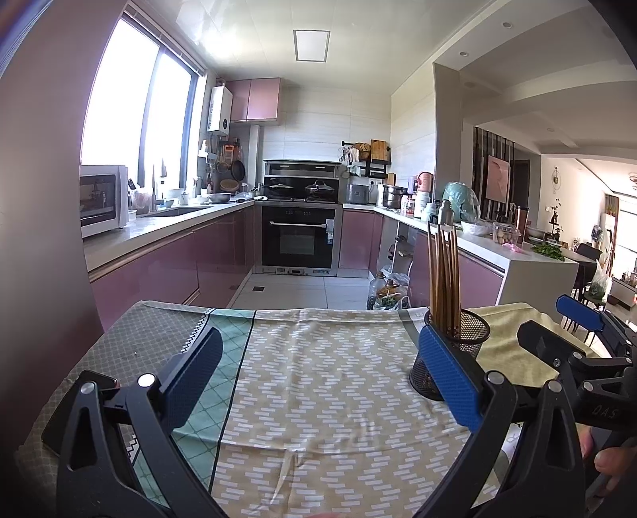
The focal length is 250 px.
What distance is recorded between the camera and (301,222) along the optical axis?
97.73 inches

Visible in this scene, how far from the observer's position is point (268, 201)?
94.14 inches

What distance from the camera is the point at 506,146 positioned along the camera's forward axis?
2884 mm

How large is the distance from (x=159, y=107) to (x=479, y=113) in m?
3.73

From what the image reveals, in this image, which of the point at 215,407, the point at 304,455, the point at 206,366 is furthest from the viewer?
the point at 215,407

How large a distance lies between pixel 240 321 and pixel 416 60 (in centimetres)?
250.7

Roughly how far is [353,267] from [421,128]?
5.320 ft

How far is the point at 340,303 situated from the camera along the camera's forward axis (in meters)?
2.10

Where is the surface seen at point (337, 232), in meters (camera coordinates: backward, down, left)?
(-2.519, -0.267, -0.184)

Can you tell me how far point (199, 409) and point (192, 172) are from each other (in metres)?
2.40

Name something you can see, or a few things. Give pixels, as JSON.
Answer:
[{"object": "mesh holder", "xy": [425, 380]}]

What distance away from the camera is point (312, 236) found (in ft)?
8.32

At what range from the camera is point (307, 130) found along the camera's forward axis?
2712mm

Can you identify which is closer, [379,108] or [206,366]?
[206,366]

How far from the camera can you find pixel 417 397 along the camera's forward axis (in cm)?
25.2

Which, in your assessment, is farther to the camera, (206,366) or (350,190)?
(350,190)

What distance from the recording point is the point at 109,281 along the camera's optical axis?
1.618ft

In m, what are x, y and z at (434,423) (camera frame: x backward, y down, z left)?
(-0.209, 0.189, -0.131)
